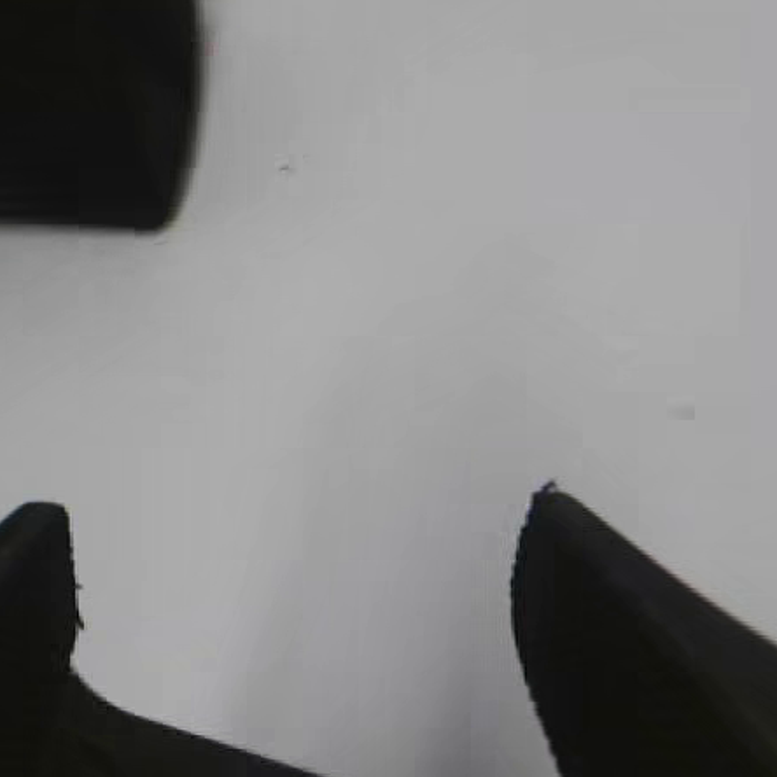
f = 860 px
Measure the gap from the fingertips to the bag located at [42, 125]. The straight-line distance between the gripper tips and the bag located at [42, 125] is 28.6 centimetres.
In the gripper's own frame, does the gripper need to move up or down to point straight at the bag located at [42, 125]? To aim directly at the bag located at [42, 125], the end effector must shift, in its own frame, up.
